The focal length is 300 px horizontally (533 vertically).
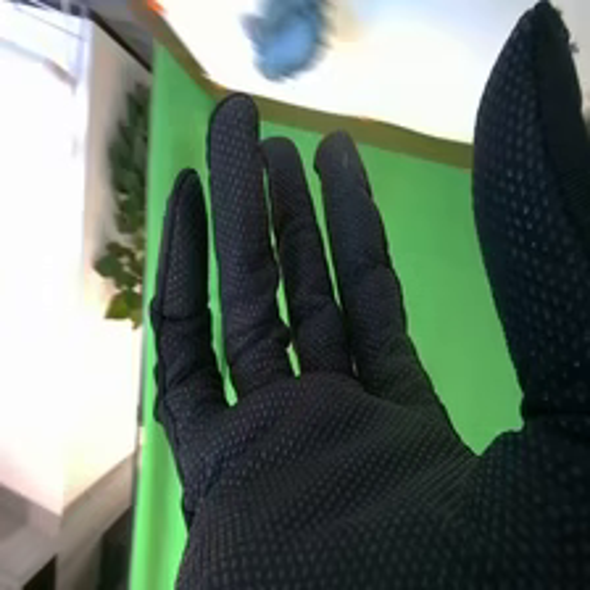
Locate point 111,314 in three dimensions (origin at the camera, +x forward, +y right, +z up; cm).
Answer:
(302.9, -190.6, -12.8)

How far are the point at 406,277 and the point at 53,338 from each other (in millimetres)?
3267

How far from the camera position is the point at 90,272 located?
2.870 meters

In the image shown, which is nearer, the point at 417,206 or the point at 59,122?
the point at 417,206

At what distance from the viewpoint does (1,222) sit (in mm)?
2704

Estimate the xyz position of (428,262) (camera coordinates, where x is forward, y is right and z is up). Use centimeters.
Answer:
(69.8, 30.6, 4.0)

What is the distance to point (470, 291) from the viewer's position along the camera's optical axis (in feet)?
2.238

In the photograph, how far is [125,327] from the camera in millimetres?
3310

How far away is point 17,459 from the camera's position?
9.301ft

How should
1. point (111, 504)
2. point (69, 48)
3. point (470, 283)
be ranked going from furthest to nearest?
point (111, 504) > point (69, 48) > point (470, 283)

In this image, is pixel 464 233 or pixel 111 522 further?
pixel 111 522

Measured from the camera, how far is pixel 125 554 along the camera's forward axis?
3454 mm

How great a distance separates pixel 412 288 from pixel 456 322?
10.9 cm

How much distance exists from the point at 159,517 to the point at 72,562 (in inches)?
121.27

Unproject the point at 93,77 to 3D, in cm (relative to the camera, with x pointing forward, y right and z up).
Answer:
(268.3, -186.0, 110.0)

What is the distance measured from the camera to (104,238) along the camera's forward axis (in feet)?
9.673

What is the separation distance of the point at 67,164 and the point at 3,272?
2.731ft

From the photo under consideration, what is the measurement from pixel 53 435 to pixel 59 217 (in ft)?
3.834

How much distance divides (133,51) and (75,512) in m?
2.723

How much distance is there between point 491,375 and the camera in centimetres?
67.9

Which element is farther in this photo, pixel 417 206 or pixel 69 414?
pixel 69 414

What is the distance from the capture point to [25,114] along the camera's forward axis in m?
2.643

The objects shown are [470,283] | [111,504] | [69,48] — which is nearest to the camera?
[470,283]
